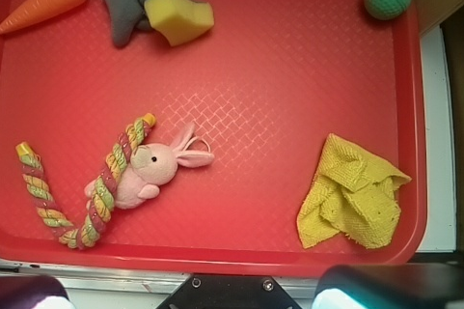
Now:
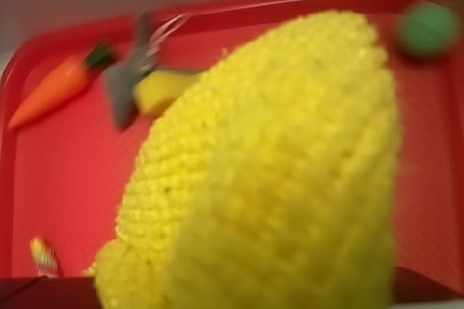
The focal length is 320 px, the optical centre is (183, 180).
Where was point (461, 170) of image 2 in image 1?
[405, 113]
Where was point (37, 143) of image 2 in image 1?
[26, 52]
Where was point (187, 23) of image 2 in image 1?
out of view
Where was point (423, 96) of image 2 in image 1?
[381, 52]
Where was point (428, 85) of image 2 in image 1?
[385, 44]
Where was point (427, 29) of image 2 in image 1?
out of view
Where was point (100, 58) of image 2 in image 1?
out of view
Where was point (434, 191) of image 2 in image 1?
[382, 129]
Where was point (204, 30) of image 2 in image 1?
out of view
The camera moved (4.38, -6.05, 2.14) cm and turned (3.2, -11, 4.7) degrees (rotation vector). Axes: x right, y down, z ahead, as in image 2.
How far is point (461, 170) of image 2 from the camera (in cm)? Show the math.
Match in image 1: (405, 113)
Lens distortion: too large to triangulate
Depth by eye ≈ 22.7 cm
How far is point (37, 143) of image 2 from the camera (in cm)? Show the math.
Match in image 1: (26, 52)
Lens distortion: too large to triangulate
Depth by eye ≈ 31.3 cm
